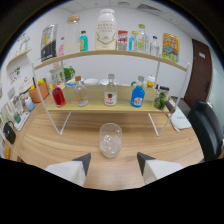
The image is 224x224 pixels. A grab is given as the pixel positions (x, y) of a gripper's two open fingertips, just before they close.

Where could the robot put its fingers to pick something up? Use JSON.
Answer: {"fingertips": [[96, 136], [125, 137]]}

